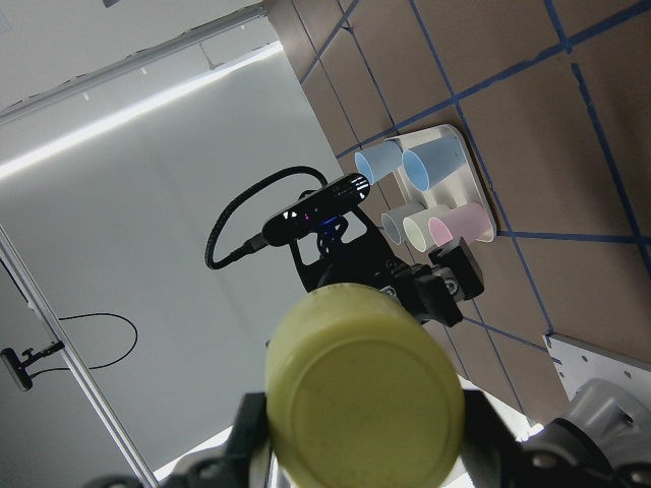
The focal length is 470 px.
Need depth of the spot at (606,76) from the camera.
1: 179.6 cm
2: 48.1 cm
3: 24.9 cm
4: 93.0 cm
2: 48.1 cm
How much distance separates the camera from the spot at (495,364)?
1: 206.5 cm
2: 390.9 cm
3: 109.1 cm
3: 109.1 cm
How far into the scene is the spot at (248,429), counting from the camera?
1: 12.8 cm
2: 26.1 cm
1: 12.8 cm
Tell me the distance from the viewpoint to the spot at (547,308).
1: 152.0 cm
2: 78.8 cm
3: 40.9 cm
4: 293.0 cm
2: 78.8 cm
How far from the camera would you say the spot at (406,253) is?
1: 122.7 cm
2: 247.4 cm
1: 122.7 cm
